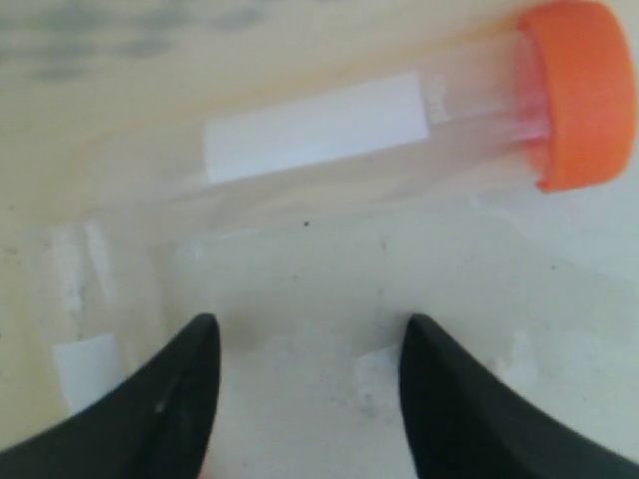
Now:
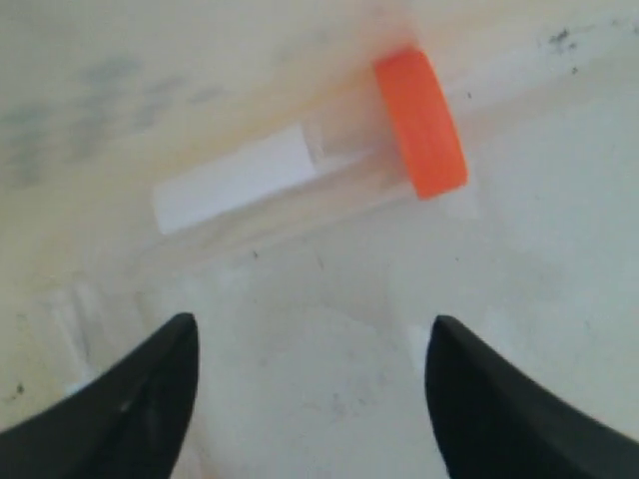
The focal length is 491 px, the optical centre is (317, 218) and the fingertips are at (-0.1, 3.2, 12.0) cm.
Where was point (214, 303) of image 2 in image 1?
[245, 275]
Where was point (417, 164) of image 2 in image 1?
[571, 143]
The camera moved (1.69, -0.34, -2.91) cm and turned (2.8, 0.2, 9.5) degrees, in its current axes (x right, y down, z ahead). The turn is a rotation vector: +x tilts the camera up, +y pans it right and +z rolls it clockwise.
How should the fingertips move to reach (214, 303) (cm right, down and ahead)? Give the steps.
Match in image 1: (245, 275)
Lens distortion: small
Corrected for the turn = (245, 275) rotated by (-2.8, -0.2, -9.5) degrees = (255, 311)
Disparity in x = 255 - 214 = 41 px
Pixels from centre = 255 - 317 = -62 px
Depth = (focal length * move right - pixels from centre * move ahead) / disparity = (491 * 1.69 - (-62) * (-2.91)) / 41 = (829.79 - 180.42) / 41 = 649.37 / 41 = 15.8 cm
Right of the camera = (x - centre x) * depth / focal length = (214 - 317) * 15.8 / 491 = -3.3 cm
Down from the camera = (y - centre y) * depth / focal length = (303 - 218) * 15.8 / 491 = 2.7 cm
Offset = (right, down, depth) - fingertips = (-3.3, 2.7, 15.8) - (-0.1, 3.2, 12.0) = (-3.2, -0.5, 3.8) cm
Between the fingers? no
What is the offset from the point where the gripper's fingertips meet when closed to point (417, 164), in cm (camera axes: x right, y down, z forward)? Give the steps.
Match in image 1: (571, 143)
Lens distortion: small
Corrected for the turn = (571, 143) rotated by (-2.8, -0.2, -9.5) degrees = (553, 127)
Disparity in x = 553 - 417 = 136 px
Pixels from centre = 553 - 317 = 236 px
Depth = (focal length * move right - pixels from centre * move ahead) / disparity = (491 * 1.69 - 236 * (-2.91)) / 136 = (829.79 - (-686.76)) / 136 = 1516.55 / 136 = 11.2 cm
Right of the camera = (x - centre x) * depth / focal length = (417 - 317) * 11.2 / 491 = 2.3 cm
Down from the camera = (y - centre y) * depth / focal length = (164 - 218) * 11.2 / 491 = -1.2 cm
Offset = (right, down, depth) - fingertips = (2.3, -1.2, 11.2) - (-0.1, 3.2, 12.0) = (2.4, -4.4, -0.8) cm
Between the fingers? no
